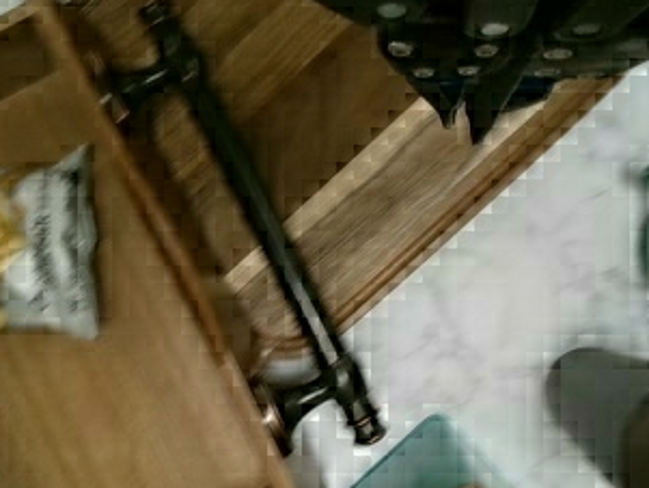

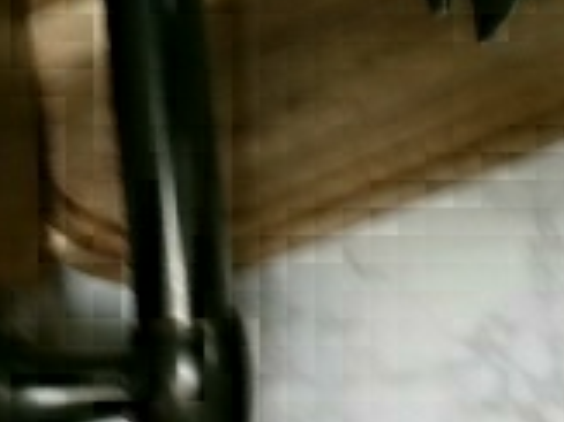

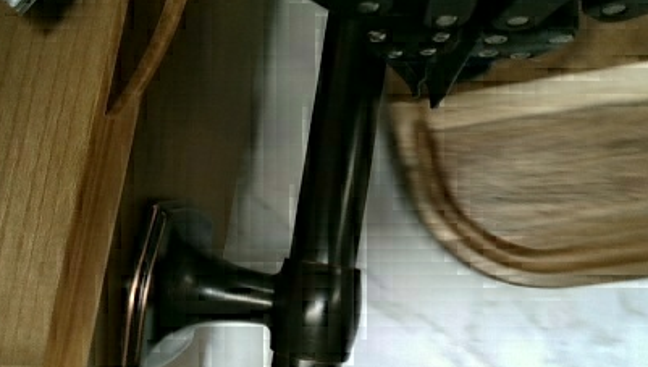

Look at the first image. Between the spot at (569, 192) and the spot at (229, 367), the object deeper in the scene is the spot at (569, 192).
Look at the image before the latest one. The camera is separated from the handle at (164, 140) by 226 millimetres.
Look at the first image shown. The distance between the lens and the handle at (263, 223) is 424 millimetres.
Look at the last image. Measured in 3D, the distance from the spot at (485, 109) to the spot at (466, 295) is 83 millimetres.
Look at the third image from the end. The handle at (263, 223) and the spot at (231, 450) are 171 millimetres apart.
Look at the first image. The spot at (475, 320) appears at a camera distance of 495 millimetres.
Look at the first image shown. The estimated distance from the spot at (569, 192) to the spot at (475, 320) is 118 millimetres.
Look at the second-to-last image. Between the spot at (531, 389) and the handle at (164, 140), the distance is 133 millimetres.
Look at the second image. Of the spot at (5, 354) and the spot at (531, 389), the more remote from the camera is the spot at (531, 389).
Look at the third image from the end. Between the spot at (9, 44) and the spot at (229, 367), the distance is 248 millimetres.
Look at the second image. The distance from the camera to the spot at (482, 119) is 286 millimetres.
